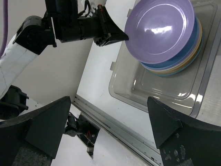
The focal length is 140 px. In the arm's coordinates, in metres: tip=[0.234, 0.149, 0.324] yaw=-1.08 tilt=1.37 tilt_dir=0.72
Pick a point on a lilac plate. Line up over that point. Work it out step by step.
Lilac plate: at (158, 29)
Where the gripper would land: (201, 122)
Error right in the image ≈ -0.020 m
Error up in the image ≈ 0.247 m
Image right, in the arm's axes = (cos(yaw), sin(yaw)) = (cos(-1.08), sin(-1.08)) = (0.471, -0.882)
Image up, in the arm's axes = (-sin(yaw), cos(yaw)) = (0.882, 0.471)
Move = error right × image right + error up × image up = -0.020 × (0.471, -0.882) + 0.247 × (0.882, 0.471) = (0.208, 0.134) m
Goal = tip + move = (0.234, 0.149) + (0.208, 0.134) = (0.442, 0.283) m
Length of the move = √(0.208² + 0.134²) = 0.247 m
Lined up already (within 0.02 m)? 0.247 ≥ 0.02, so no
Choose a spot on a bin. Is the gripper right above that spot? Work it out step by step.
Bin: at (155, 90)
Where the gripper would land: (201, 122)
Error right in the image ≈ -0.114 m
Error up in the image ≈ 0.114 m
Image right, in the arm's axes = (cos(yaw), sin(yaw)) = (cos(-1.08), sin(-1.08)) = (0.471, -0.882)
Image up, in the arm's axes = (-sin(yaw), cos(yaw)) = (0.882, 0.471)
Move = error right × image right + error up × image up = -0.114 × (0.471, -0.882) + 0.114 × (0.882, 0.471) = (0.047, 0.154) m
Goal = tip + move = (0.234, 0.149) + (0.047, 0.154) = (0.281, 0.303) m
Length of the move = √(0.047² + 0.154²) = 0.161 m
Lined up (within 0.02 m)? 0.161 ≥ 0.02, so no
